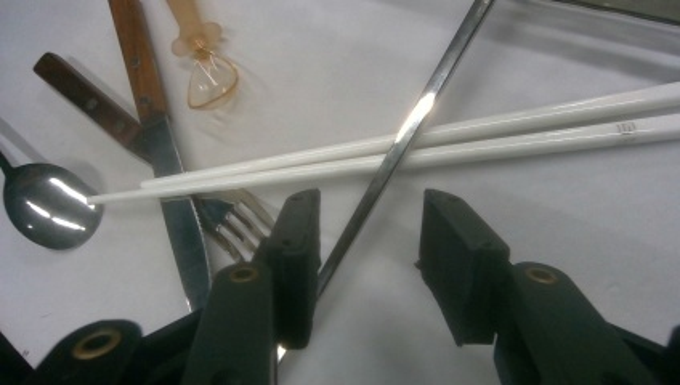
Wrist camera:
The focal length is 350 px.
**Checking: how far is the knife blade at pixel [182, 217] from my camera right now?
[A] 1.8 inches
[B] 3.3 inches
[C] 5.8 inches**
C

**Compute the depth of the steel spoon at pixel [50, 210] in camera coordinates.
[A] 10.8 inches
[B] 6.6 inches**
B

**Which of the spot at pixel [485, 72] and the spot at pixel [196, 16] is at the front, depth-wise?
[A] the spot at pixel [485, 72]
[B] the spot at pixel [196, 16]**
A

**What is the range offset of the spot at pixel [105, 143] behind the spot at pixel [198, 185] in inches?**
1.4 inches

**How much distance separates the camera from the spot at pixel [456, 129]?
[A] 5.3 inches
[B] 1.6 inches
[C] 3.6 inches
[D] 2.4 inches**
A

